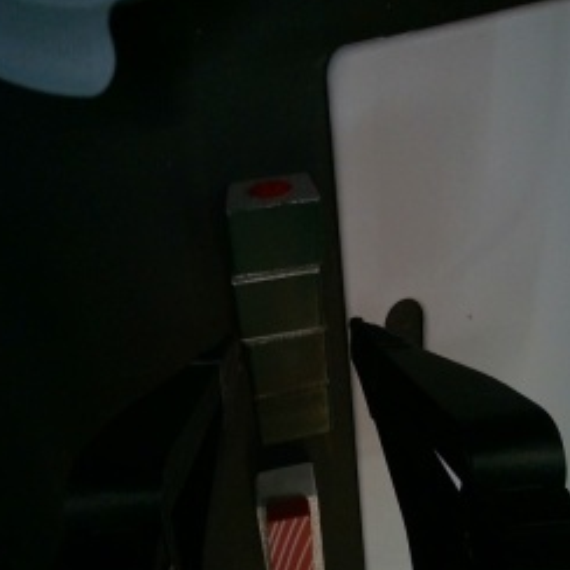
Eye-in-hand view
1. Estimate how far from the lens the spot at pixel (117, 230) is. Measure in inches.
5.2 in
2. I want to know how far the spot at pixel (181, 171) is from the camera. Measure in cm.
12.5 cm
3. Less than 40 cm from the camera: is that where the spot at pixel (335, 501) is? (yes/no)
yes
